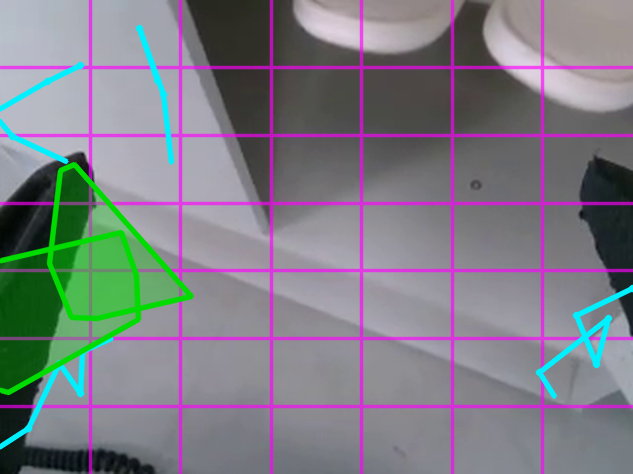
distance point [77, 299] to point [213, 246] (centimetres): 14.1
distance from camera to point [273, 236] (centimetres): 47.3
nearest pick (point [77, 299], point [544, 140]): point [544, 140]
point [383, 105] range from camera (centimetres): 49.8
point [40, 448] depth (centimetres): 53.8
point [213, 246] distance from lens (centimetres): 56.4
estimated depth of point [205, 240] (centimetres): 56.6
